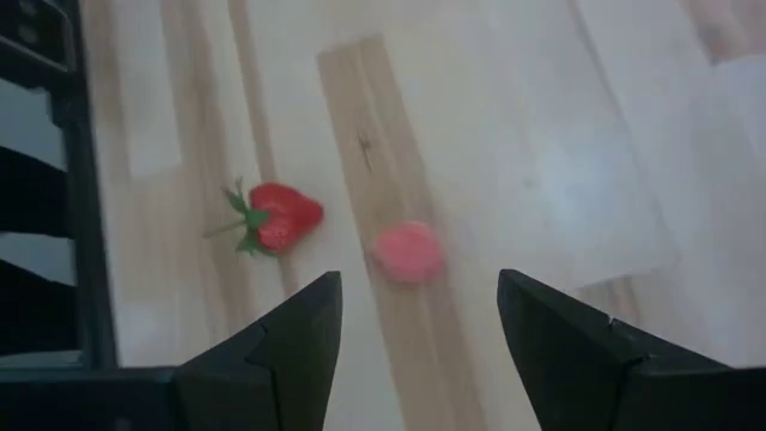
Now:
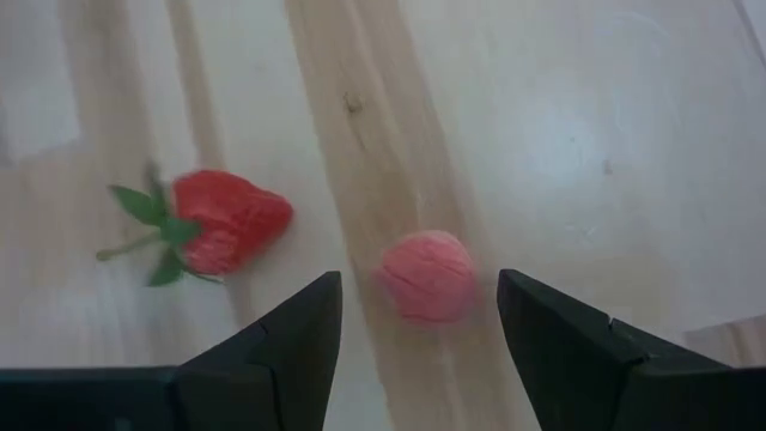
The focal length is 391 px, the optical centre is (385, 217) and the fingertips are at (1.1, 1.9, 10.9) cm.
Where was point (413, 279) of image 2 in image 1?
[401, 254]
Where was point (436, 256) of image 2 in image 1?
[415, 238]
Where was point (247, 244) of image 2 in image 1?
[295, 231]
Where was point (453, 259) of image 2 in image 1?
[426, 240]
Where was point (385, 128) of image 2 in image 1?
[385, 158]
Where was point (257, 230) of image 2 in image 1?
[302, 222]
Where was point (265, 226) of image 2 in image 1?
[307, 219]
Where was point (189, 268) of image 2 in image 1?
[260, 244]
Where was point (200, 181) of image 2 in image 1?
[270, 186]
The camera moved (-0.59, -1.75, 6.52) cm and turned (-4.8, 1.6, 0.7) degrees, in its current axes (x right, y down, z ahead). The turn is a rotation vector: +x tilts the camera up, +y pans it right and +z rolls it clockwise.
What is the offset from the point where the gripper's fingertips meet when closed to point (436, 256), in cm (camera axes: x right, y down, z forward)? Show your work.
Same point in image 1: (415, 238)
Lens distortion: small
Corrected for the turn = (415, 238) rotated by (4.8, -1.6, -0.7) degrees = (404, 205)
Disparity in y = 205 - 256 = -51 px
Pixels from centre = 205 - 217 = -12 px
Depth = (focal length * move down - pixels from centre * move ahead) / disparity = (391 * (-1.75) - (-12) * 6.52) / (-51) = (-684.25 - (-78.24)) / (-51) = -606.01 / (-51) = 11.9 cm
Right of the camera = (x - centre x) * depth / focal length = (436 - 385) * 11.9 / 391 = 1.6 cm
Down from the camera = (y - centre y) * depth / focal length = (256 - 217) * 11.9 / 391 = 1.2 cm
Offset = (right, down, depth) - fingertips = (1.6, 1.2, 11.9) - (1.1, 1.9, 10.9) = (0.5, -0.7, 1.0) cm
If I closed now, would that point be between the fingertips? maybe
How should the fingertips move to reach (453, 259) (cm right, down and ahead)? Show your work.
Same point in image 1: (426, 240)
Lens distortion: small
Corrected for the turn = (426, 240) rotated by (4.8, -1.6, -0.7) degrees = (415, 207)
Disparity in y = 207 - 259 = -52 px
Pixels from centre = 207 - 217 = -10 px
Depth = (focal length * move down - pixels from centre * move ahead) / disparity = (391 * (-1.75) - (-10) * 6.52) / (-52) = (-684.25 - (-65.2)) / (-52) = -619.05 / (-52) = 11.9 cm
Right of the camera = (x - centre x) * depth / focal length = (453 - 385) * 11.9 / 391 = 2.1 cm
Down from the camera = (y - centre y) * depth / focal length = (259 - 217) * 11.9 / 391 = 1.3 cm
Offset = (right, down, depth) - fingertips = (2.1, 1.3, 11.9) - (1.1, 1.9, 10.9) = (1.0, -0.6, 1.0) cm
If I closed now, would that point be between the fingertips? maybe
